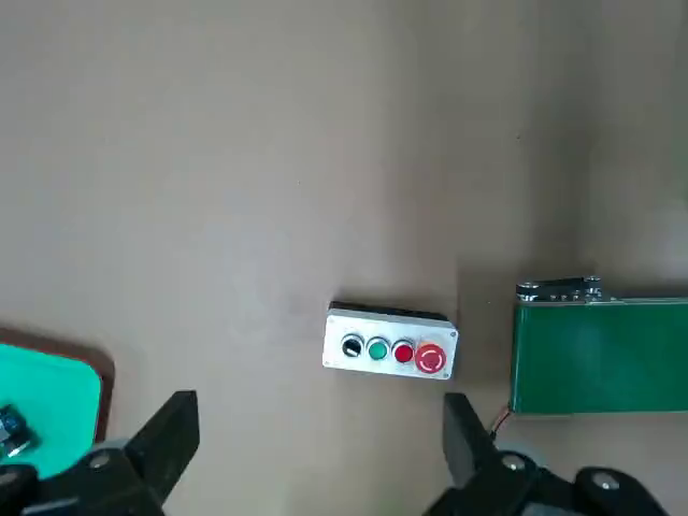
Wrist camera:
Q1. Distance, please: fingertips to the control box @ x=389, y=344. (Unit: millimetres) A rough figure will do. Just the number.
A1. 388

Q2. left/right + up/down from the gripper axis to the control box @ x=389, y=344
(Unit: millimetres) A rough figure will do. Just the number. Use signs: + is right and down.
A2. 58, 100

